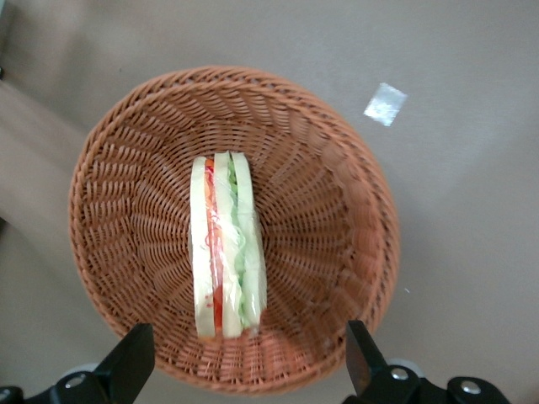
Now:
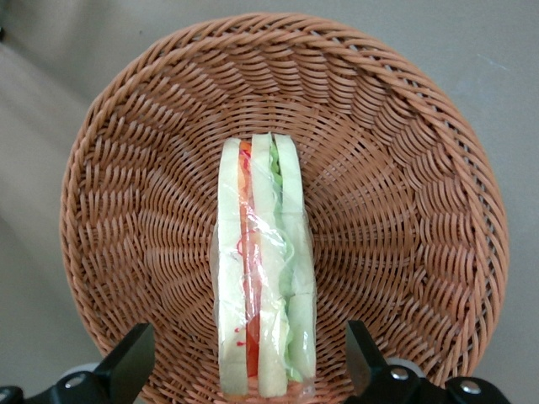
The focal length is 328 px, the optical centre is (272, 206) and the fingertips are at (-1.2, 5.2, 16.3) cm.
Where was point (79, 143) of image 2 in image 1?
[80, 167]
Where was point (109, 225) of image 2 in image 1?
[108, 228]
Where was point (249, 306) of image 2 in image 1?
[214, 280]
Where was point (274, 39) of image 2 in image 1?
[224, 85]
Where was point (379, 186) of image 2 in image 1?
[314, 187]
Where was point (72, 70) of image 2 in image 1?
[65, 101]
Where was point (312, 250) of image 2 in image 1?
[260, 239]
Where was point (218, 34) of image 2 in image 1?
[182, 81]
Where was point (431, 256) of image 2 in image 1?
[356, 237]
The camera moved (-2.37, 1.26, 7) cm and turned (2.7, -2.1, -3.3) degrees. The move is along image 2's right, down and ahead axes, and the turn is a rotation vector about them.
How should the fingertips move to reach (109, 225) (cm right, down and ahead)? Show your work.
Match in image 1: (108, 228)
Lens distortion: small, but there's too little parallax to triangulate reliably
Depth ≈ 25.8 cm
Right of the camera = (x - centre x) * depth / focal length = (109 - 272) * 25.8 / 328 = -12.8 cm
Down from the camera = (y - centre y) * depth / focal length = (225 - 206) * 25.8 / 328 = 1.5 cm
Offset = (right, down, depth) - fingertips = (-12.8, 1.5, 25.8) - (-1.2, 5.2, 16.3) = (-11.6, -3.7, 9.5) cm
Would closing now pinch that exact spot? no
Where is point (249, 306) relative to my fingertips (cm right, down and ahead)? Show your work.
Match in image 1: (214, 280)
Lens distortion: small
With the camera's turn undone = (214, 280) rotated by (-2.7, 2.1, 3.3) degrees = (221, 293)
Shift in x = 221 - 249 = -28 px
Pixels from centre = 221 - 272 = -51 px
Depth = (focal length * move right - pixels from centre * move ahead) / shift = (328 * (-2.37) - (-51) * 7) / (-28) = (-777.36 - (-357)) / (-28) = -420.36 / (-28) = 15.0 cm
Right of the camera = (x - centre x) * depth / focal length = (249 - 272) * 15.0 / 328 = -1.1 cm
Down from the camera = (y - centre y) * depth / focal length = (306 - 206) * 15.0 / 328 = 4.6 cm
Offset = (right, down, depth) - fingertips = (-1.1, 4.6, 15.0) - (-1.2, 5.2, 16.3) = (0.1, -0.6, -1.3) cm
Would closing now pinch that exact spot? yes
